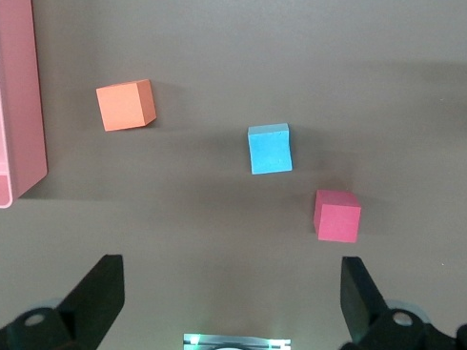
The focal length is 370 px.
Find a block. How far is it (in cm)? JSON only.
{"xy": [126, 104], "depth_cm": 52.1}
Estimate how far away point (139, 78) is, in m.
0.575
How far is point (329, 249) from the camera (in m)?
0.630
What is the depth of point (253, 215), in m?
0.619
